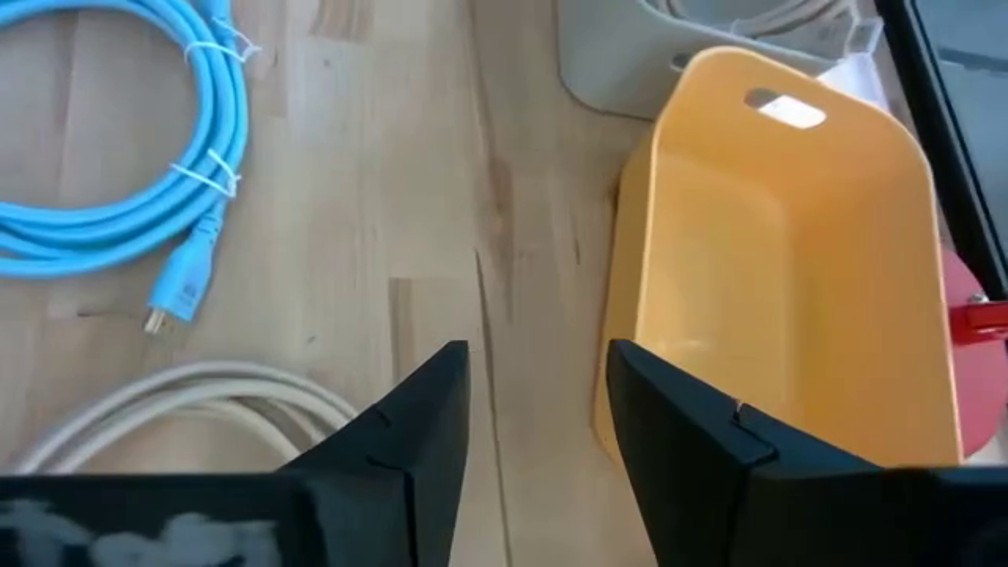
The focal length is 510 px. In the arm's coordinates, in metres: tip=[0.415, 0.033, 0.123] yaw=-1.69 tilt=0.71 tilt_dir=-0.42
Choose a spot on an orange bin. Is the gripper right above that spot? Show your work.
Orange bin: at (788, 284)
Going straight down, the gripper lands at: (454, 412)
Gap right in the image: about 0.197 m
Gap up in the image: about 0.076 m
Image right, in the arm's axes = (cos(yaw), sin(yaw)) = (cos(-1.69), sin(-1.69)) = (-0.119, -0.993)
Image up, in the arm's axes = (-sin(yaw), cos(yaw)) = (0.993, -0.119)
Move = gap right * image right + gap up * image up = 0.197 * (-0.119, -0.993) + 0.076 * (0.993, -0.119) = (0.052, -0.205) m
New position = tip + move = (0.415, 0.033) + (0.052, -0.205) = (0.467, -0.172) m
Length of the move = sqrt(0.052^2 + (-0.205)^2) = 0.211 m
Lined up (within 0.02 m)? 0.211 >= 0.02, so no
